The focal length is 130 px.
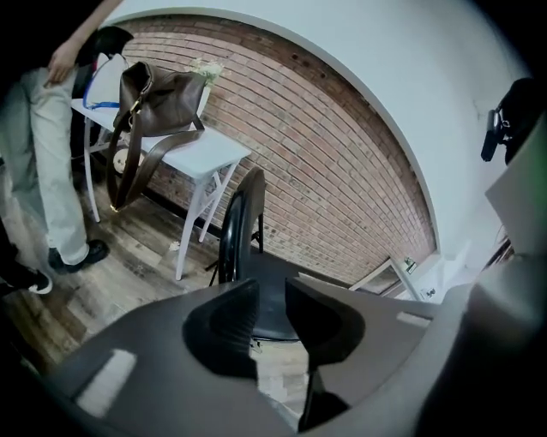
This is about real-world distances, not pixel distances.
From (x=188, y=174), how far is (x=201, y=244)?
2.772 feet

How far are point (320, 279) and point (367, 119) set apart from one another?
1565mm

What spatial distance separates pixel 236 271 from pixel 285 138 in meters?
0.762

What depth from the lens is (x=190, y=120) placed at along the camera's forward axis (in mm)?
315

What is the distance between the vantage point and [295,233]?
1.044 meters

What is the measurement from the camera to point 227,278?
132 mm

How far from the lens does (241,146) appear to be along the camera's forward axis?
2.198ft

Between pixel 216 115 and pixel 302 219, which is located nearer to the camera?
pixel 216 115

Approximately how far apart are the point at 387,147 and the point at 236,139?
1.028m

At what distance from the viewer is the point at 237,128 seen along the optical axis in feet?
2.106

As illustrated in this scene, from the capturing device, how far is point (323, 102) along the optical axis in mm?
553

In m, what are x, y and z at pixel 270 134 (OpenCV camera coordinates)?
(-0.018, -0.488, 0.662)

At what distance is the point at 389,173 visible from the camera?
2.467 feet

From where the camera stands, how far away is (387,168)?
733mm

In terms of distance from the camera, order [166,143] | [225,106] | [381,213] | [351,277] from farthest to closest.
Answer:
[351,277] → [381,213] → [225,106] → [166,143]

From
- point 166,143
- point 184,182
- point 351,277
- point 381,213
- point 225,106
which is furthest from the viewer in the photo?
point 351,277

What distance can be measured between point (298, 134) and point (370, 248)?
130.1cm

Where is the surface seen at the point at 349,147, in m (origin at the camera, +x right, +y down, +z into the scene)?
(0.482, -0.449, 0.685)

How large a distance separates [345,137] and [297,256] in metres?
1.046

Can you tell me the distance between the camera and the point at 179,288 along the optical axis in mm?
598

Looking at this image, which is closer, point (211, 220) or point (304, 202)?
point (304, 202)

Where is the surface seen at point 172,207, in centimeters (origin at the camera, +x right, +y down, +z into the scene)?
(-82.6, -8.5, 90.1)

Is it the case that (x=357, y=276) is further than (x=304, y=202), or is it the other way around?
(x=357, y=276)
